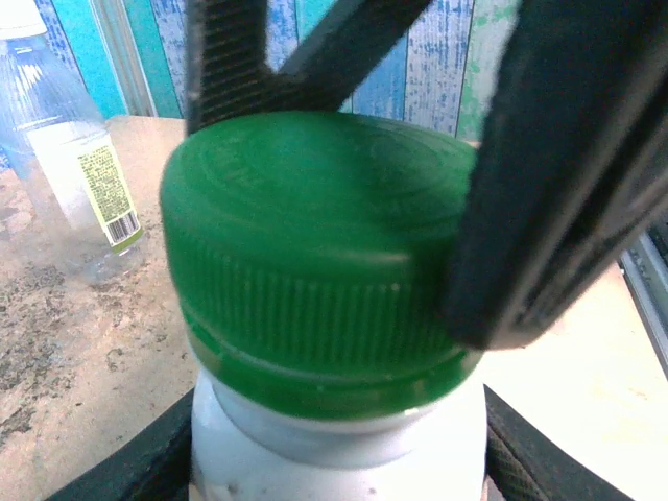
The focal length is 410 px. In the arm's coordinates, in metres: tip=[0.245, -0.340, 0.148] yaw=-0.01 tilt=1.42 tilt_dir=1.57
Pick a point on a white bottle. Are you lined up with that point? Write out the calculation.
White bottle: pixel (334, 444)
Where the gripper would land if lowered straight down: (338, 392)
Offset right in the picture ~ 0.000 m
Offset up in the picture ~ -0.028 m
Picture right, in the arm's axes = (cos(yaw), sin(yaw)) = (cos(-0.01), sin(-0.01)) = (1.000, -0.010)
Picture up, in the arm's axes = (-sin(yaw), cos(yaw)) = (0.010, 1.000)
Move = offset right * picture right + offset up * picture up = 0.000 * (1.000, -0.010) + (-0.028) * (0.010, 1.000) = (0.000, -0.028) m
New position = tip + move = (0.245, -0.340) + (0.000, -0.028) = (0.245, -0.368) m
Distance to move = sqrt(0.000**2 + (-0.028)**2) = 0.028 m
Lined up (within 0.02 m)? 0.028 >= 0.02, so no
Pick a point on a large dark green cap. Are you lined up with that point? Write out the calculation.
Large dark green cap: pixel (312, 240)
Where the gripper would land if lowered straight down: (338, 392)
Offset right in the picture ~ 0.000 m
Offset up in the picture ~ -0.027 m (measured in the arm's xy plane; from this camera angle, the point appears above the landing spot)
Picture right, in the arm's axes = (cos(yaw), sin(yaw)) = (cos(-0.01), sin(-0.01)) = (1.000, -0.010)
Picture up, in the arm's axes = (-sin(yaw), cos(yaw)) = (0.010, 1.000)
Move = offset right * picture right + offset up * picture up = 0.000 * (1.000, -0.010) + (-0.027) * (0.010, 1.000) = (0.000, -0.027) m
New position = tip + move = (0.245, -0.340) + (0.000, -0.027) = (0.245, -0.367) m
Distance to move = sqrt(0.000**2 + (-0.027)**2) = 0.027 m
Lined up (within 0.02 m)? 0.027 >= 0.02, so no
